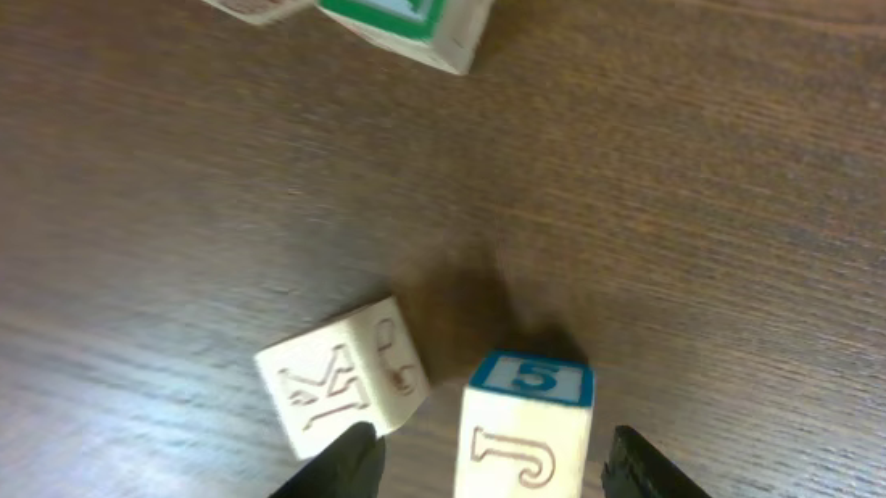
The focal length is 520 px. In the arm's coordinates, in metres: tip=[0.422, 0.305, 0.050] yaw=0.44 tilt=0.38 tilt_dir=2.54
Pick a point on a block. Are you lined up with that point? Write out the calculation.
Block: at (529, 397)
Where the gripper would land: (511, 401)
Gap right in the picture ≈ 0.004 m
Gap up in the picture ≈ 0.001 m
Picture right, in the arm's axes = (cos(yaw), sin(yaw)) = (cos(0.44), sin(0.44)) = (0.905, 0.426)
Picture up, in the arm's axes = (-sin(yaw), cos(yaw)) = (-0.426, 0.905)
Move = gap right * picture right + gap up * picture up = 0.004 * (0.905, 0.426) + 0.001 * (-0.426, 0.905) = (0.003, 0.003) m
New position = tip + move = (0.422, 0.305) + (0.003, 0.003) = (0.425, 0.308) m
Length of the move = sqrt(0.003^2 + 0.003^2) = 0.004 m
Lined up (within 0.02 m)? 0.004 < 0.02, so yes
